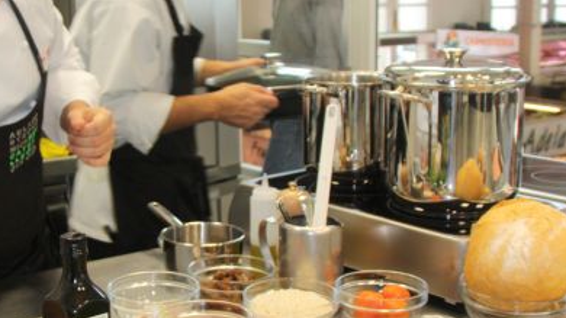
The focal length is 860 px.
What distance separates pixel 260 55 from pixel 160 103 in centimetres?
147

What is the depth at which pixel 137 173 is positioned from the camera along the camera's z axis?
2515mm

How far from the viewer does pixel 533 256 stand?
1.32m

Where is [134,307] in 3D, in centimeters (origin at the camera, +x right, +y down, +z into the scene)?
(-25, 25, 142)

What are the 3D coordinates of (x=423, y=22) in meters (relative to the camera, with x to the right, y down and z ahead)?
(0.52, -0.50, 3.26)

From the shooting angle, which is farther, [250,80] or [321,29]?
[321,29]

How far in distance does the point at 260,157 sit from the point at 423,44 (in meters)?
1.03

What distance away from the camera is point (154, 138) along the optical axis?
8.00 ft

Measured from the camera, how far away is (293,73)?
9.26ft

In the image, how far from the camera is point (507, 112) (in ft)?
4.93

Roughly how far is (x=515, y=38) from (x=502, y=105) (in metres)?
1.57

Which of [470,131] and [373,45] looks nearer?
[470,131]

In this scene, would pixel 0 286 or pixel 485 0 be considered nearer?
pixel 0 286

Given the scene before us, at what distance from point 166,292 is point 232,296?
0.12m

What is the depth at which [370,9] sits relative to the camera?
3076mm

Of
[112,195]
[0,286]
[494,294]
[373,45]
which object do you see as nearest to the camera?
[494,294]

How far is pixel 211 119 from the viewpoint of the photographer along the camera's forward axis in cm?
250

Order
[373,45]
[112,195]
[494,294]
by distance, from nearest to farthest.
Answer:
[494,294] < [112,195] < [373,45]

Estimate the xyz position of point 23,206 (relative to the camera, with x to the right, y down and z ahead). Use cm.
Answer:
(-57, 10, 184)

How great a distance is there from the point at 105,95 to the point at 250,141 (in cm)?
165

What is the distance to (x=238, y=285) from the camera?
151 centimetres

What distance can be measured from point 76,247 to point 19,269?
0.96 meters

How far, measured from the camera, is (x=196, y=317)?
1.34 meters
